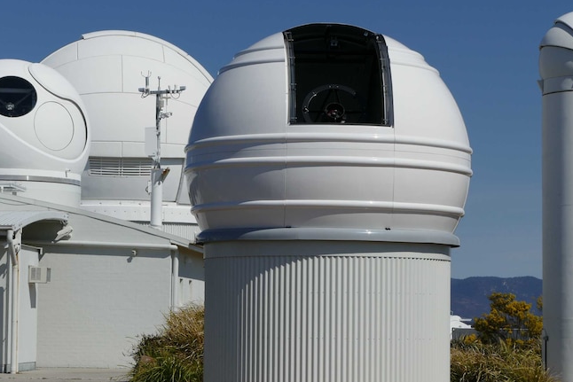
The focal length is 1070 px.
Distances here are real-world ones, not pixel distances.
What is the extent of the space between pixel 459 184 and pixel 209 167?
2.41 meters

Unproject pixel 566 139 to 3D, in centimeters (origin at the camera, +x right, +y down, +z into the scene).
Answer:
(393, -72, 1506)

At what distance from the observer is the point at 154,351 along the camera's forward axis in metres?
17.7

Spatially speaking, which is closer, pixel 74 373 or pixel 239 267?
pixel 239 267

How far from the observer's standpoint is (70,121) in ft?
88.0

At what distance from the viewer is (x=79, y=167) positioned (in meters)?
27.3

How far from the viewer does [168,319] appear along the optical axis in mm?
19461

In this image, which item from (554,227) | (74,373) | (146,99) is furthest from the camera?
(146,99)

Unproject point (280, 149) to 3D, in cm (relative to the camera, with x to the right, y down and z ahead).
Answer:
(-5, -38, 982)

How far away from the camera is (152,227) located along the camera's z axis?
25431 millimetres

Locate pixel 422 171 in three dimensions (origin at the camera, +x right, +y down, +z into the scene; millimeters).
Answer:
(1265, -181, 9967)

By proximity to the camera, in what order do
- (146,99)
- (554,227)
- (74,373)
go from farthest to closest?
(146,99)
(74,373)
(554,227)

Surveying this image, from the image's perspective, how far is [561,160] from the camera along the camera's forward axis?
15096 mm

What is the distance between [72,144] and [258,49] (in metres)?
17.1

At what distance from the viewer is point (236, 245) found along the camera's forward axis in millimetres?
10170

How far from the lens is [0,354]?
65.1 feet

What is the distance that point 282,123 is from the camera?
9.88 meters

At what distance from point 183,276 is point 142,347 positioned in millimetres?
5836

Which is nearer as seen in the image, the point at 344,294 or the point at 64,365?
the point at 344,294

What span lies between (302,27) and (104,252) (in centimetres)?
1266

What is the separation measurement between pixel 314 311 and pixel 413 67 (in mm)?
2567

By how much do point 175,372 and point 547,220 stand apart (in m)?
5.71

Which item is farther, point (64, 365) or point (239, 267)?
point (64, 365)
